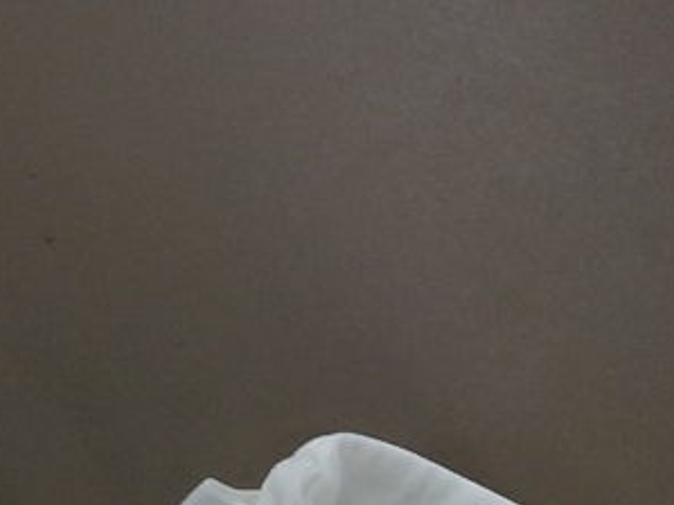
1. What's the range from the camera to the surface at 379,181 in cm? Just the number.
27.3
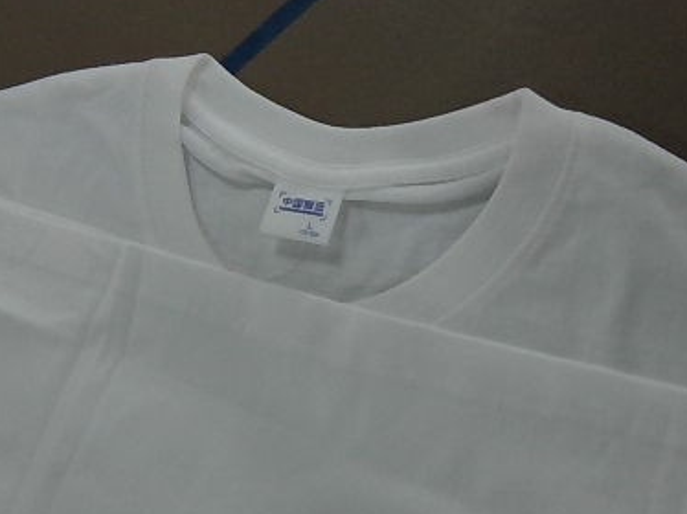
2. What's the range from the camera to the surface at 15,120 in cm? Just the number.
40.1
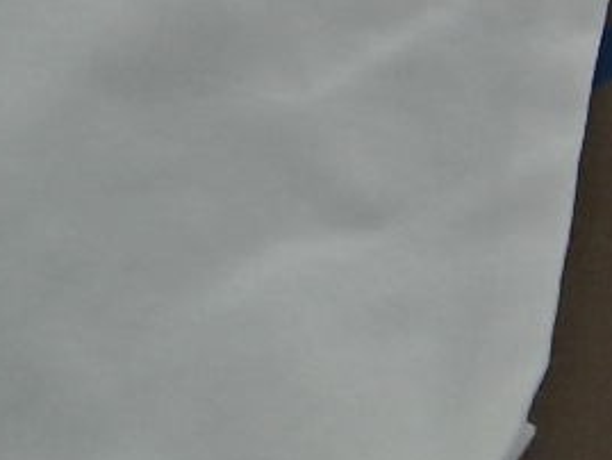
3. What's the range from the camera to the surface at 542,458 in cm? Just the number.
21.7
